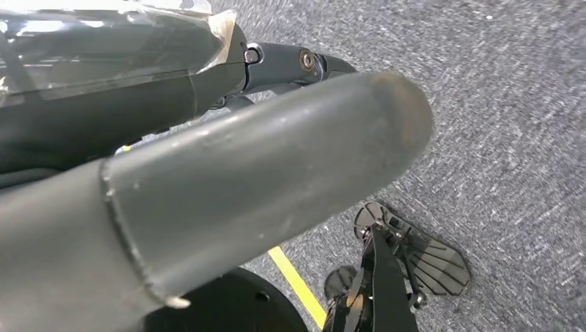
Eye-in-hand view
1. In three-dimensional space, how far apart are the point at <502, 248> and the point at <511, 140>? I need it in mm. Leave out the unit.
89
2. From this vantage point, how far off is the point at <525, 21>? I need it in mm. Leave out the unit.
228
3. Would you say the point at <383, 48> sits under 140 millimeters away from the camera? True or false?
false
